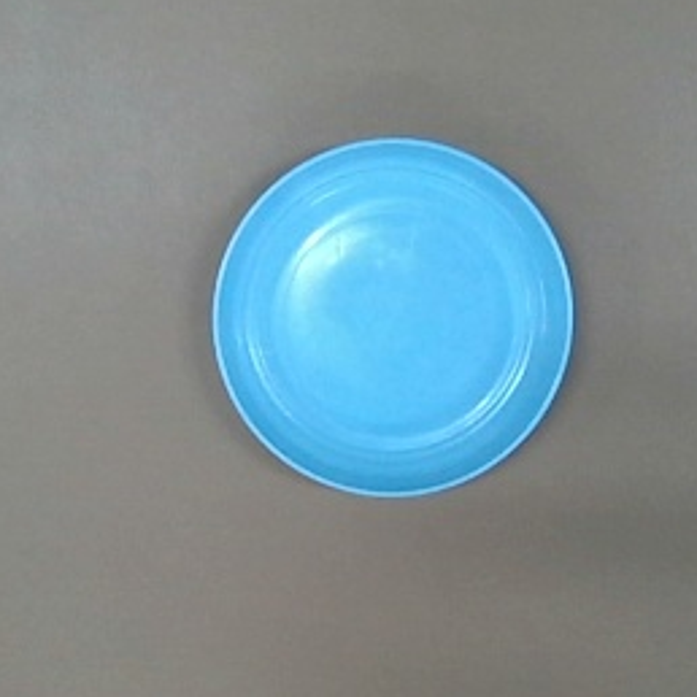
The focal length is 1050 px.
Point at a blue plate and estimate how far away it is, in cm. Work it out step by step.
Position in the image: (395, 293)
Opposite edges: (214, 318), (574, 318)
Size in the image = 574 - 214 = 360 px
Real size ≈ 20.0 cm
Depth = focal length · real size / size in the image = 1050 · 20.0 / 360 = 58.3 cm
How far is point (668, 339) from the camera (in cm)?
60.2
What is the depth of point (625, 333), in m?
0.60
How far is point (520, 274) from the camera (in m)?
0.59
